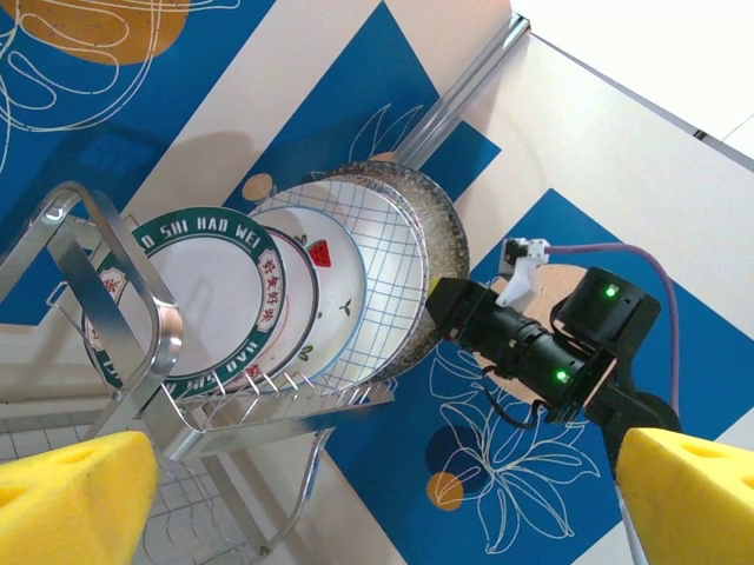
**lateral delta fingertips to the speckled plate at x=443, y=232
(Unit: inches) Reply in plain English.**
3 inches right to line up with the speckled plate at x=443, y=232.

**State the distance between the gripper fingertips and the grid-lined plate at x=381, y=228. (Unit: inches) Reply in plain English.**
17 inches away.

**Along the gripper's axis, how far is the speckled plate at x=443, y=232 ahead of the jaws, in inches? Reply in plain English.**
Close to 17 inches.

